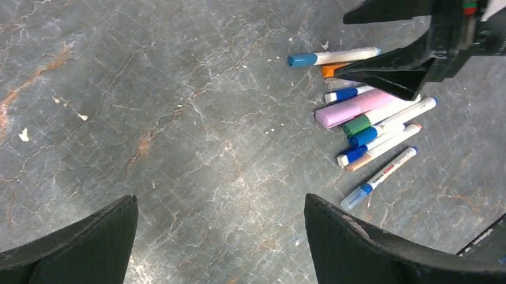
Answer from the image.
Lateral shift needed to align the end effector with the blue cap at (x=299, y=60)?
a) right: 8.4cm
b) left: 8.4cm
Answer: a)
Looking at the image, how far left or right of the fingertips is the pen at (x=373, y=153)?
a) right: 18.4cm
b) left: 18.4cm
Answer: a)
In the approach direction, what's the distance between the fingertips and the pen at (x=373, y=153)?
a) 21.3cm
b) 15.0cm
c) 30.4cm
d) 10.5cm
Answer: b)
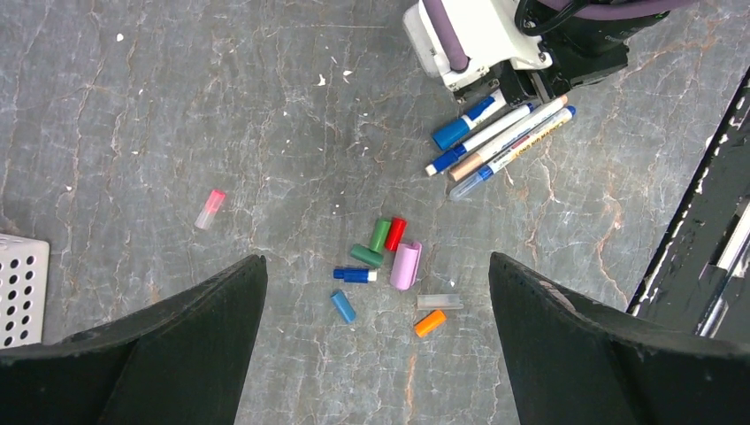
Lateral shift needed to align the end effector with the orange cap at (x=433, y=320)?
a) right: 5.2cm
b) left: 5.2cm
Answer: a)
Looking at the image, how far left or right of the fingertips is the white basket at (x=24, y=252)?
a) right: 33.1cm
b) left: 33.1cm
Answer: b)
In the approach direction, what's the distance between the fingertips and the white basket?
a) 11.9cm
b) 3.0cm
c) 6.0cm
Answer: a)
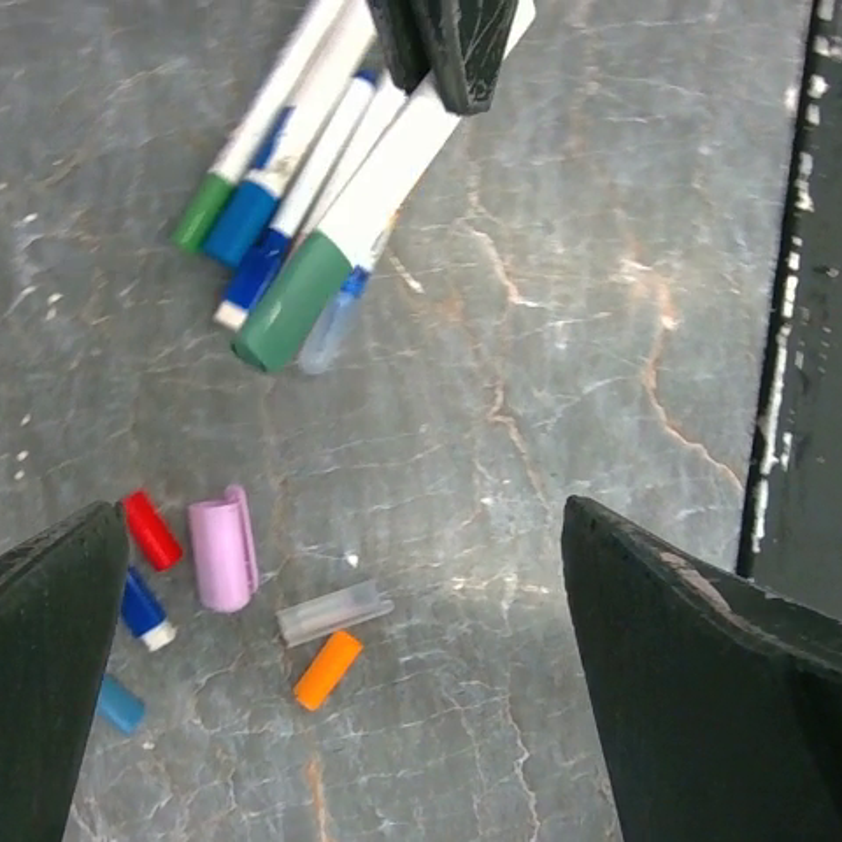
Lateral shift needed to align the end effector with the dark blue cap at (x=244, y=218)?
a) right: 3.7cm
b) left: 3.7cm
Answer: b)
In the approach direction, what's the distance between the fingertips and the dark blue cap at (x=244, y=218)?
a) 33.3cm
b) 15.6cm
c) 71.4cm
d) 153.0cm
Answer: b)
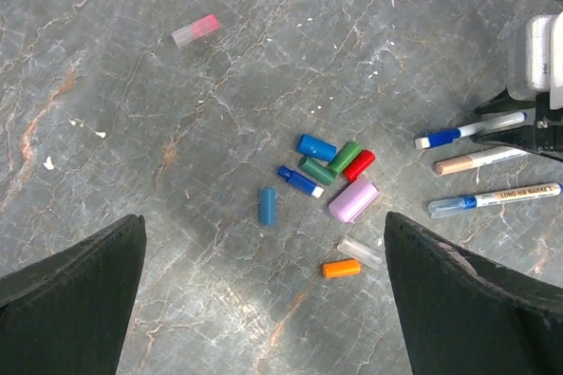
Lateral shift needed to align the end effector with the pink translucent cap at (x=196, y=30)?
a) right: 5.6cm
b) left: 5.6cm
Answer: b)
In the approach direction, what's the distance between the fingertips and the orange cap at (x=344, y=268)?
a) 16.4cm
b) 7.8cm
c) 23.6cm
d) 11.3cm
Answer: b)
